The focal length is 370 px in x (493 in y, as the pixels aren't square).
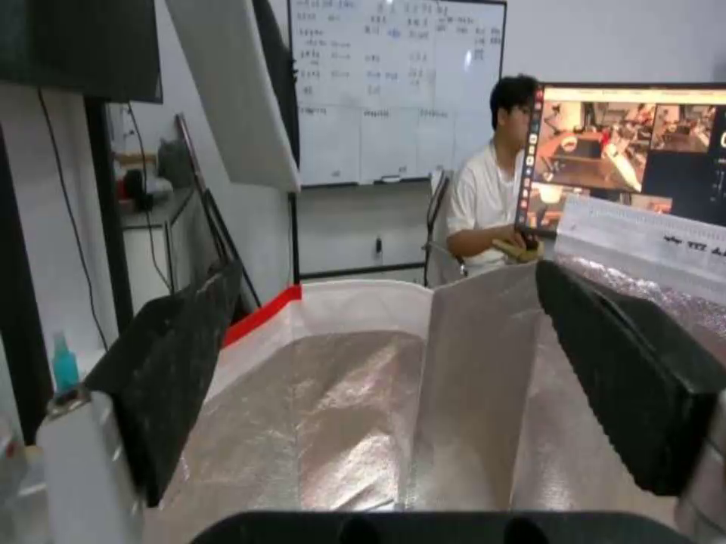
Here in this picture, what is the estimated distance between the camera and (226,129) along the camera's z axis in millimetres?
1626

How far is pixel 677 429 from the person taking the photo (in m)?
0.07

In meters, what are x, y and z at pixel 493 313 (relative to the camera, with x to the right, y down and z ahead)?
(0.087, 0.022, 0.252)

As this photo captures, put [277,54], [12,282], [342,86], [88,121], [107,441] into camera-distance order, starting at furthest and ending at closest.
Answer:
[342,86], [277,54], [88,121], [12,282], [107,441]

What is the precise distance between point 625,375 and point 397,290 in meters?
0.20

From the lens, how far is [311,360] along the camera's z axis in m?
0.28

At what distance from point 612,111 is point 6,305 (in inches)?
59.26

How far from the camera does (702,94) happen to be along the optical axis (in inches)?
38.98

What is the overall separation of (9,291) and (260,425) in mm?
643

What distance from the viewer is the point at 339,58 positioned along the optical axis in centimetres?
245.1

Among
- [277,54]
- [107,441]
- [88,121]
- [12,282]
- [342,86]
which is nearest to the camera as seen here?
[107,441]

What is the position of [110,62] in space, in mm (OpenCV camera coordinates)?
(-605, -372, 864)

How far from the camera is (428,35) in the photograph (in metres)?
2.56

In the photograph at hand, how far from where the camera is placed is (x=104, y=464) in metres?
0.06

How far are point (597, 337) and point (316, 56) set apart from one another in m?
2.58

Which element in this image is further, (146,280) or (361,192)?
(361,192)

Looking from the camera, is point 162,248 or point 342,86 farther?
point 342,86

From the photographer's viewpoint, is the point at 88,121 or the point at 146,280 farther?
the point at 146,280

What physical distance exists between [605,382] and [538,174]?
124.0 centimetres

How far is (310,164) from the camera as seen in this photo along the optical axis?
2.55 meters

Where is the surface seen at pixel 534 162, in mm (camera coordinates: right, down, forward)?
(552, -269, 1204)

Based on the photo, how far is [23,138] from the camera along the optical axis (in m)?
0.79

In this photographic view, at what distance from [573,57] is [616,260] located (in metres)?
3.35
